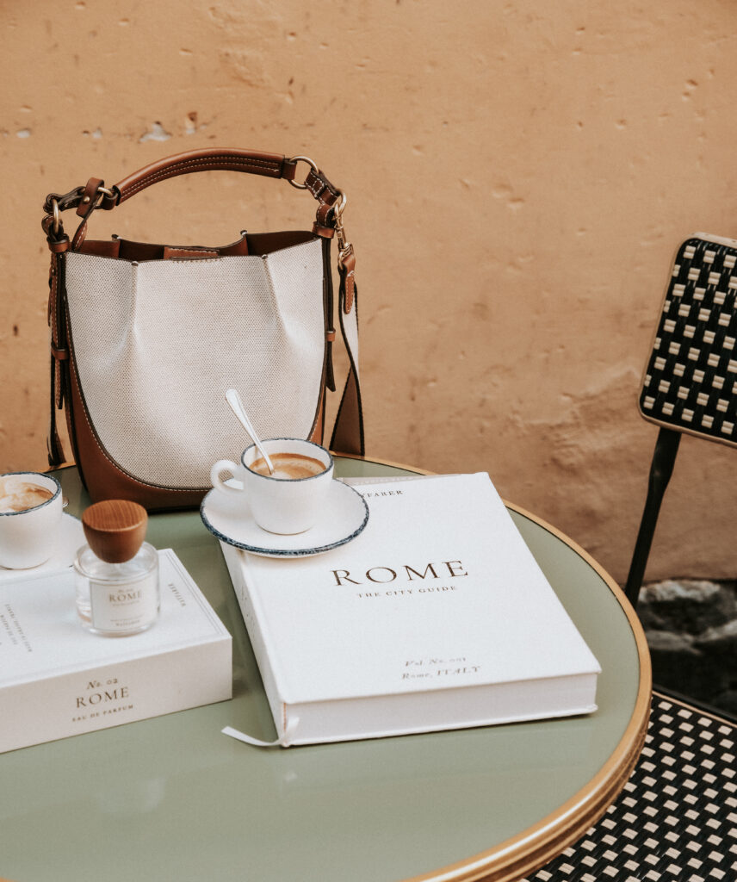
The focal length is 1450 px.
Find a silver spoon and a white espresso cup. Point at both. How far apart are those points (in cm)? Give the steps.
Silver spoon: at (247, 424), depth ≈ 114.1 cm
White espresso cup: at (280, 487), depth ≈ 106.4 cm
Gap in the image plane ≈ 5.6 cm
Depth gap = 114.1 − 106.4 = 7.7 cm
Distance = √(gap in the image plane² + depth gap²) = √(5.6² + 7.7²) = 9.5 cm
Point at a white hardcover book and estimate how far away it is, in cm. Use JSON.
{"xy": [411, 621], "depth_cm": 100.5}
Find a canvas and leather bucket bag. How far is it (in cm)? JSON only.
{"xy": [194, 338], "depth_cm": 118.1}
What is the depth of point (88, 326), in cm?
117.0
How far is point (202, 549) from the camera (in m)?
1.160
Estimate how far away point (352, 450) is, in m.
1.353
